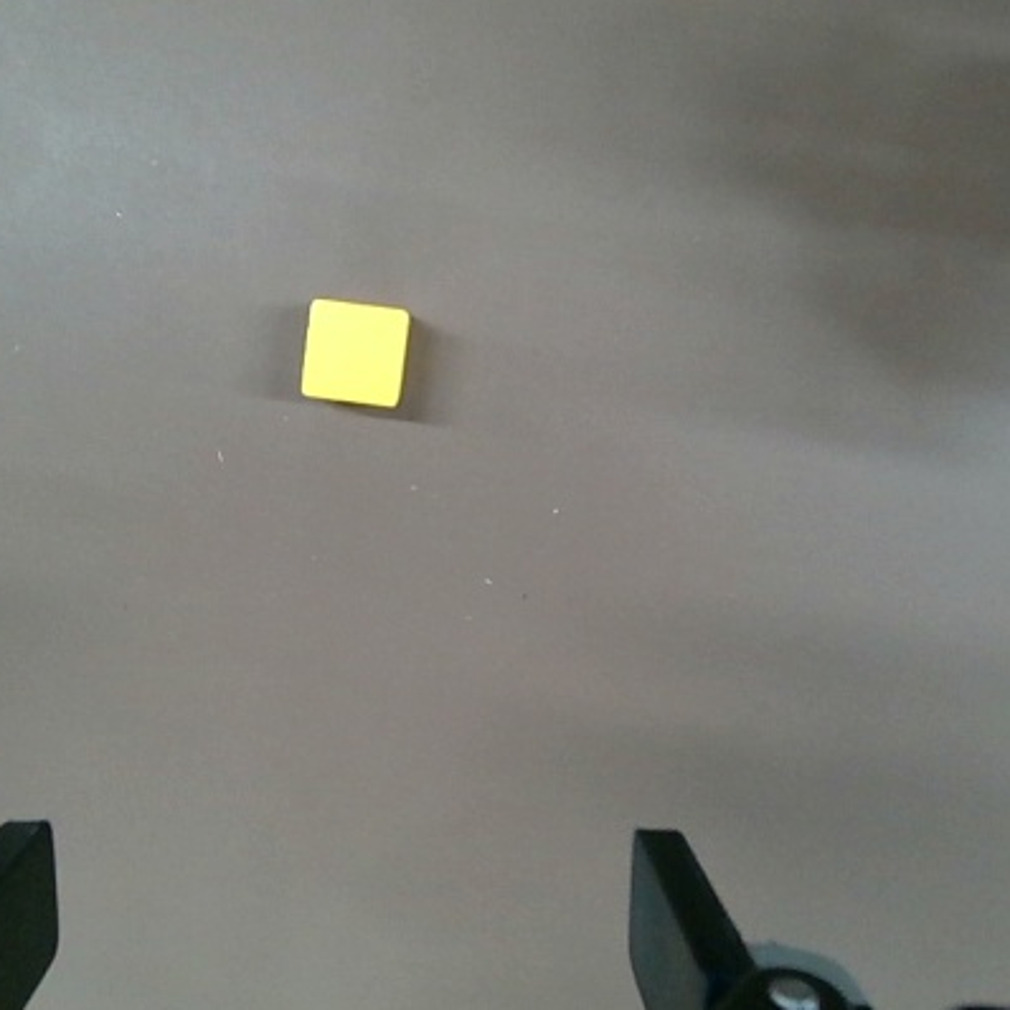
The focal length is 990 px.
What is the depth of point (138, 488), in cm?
56.7
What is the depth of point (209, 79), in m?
0.530
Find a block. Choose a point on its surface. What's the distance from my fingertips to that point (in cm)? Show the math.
Where the fingertips would meet: pixel (352, 853), depth: about 16.4 cm
Block: pixel (356, 341), depth: about 49.7 cm
Forward = object depth - fingertip depth = 49.7 - 16.4 = 33.3 cm
Right of the fingertips: about -2.0 cm
Down from the fingertips: about -13.8 cm
Total distance = sqrt(forward^2 + right^2 + down^2) = sqrt(33.3^2 + (-2.0)^2 + (-13.8)^2) = 36.1 cm
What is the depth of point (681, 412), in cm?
54.6
